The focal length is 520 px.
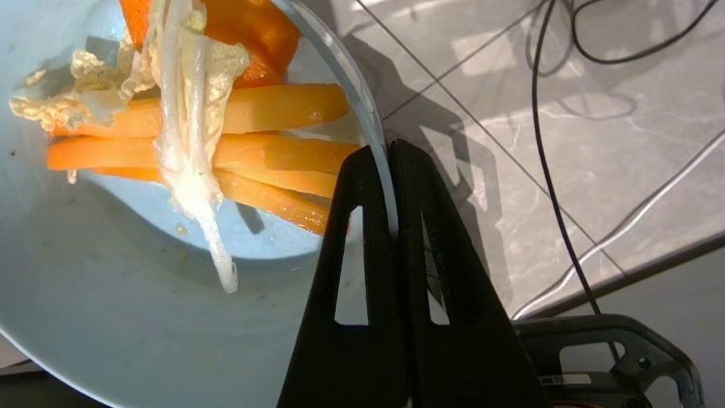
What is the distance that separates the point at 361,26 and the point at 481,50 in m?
0.148

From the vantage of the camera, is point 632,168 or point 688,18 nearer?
point 688,18

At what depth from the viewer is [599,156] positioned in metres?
0.744

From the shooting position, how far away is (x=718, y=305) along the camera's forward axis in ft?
2.625

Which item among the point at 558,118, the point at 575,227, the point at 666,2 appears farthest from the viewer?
the point at 575,227

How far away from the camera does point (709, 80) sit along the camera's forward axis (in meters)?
0.654

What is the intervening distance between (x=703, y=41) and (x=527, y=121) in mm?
217

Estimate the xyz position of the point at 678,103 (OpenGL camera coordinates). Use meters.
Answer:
(0.408, 0.131, -0.678)

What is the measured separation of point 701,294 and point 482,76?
50.8cm

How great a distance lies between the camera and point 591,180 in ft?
2.542

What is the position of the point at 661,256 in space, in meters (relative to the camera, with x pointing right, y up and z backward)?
(0.502, -0.087, -0.894)

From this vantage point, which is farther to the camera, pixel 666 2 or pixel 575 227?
pixel 575 227

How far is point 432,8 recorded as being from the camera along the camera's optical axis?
594mm

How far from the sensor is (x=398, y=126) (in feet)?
2.324

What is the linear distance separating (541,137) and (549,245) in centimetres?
23.6

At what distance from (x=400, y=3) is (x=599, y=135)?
1.097 feet

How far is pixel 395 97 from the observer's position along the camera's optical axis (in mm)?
676

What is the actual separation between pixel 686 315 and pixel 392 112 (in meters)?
0.558

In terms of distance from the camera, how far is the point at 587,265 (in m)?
0.902

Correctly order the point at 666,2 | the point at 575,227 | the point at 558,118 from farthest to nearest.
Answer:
the point at 575,227 > the point at 558,118 > the point at 666,2

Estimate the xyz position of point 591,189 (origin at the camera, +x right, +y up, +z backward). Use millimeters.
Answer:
(342, 22, -789)

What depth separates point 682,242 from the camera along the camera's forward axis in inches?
34.28

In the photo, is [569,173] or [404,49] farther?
[569,173]
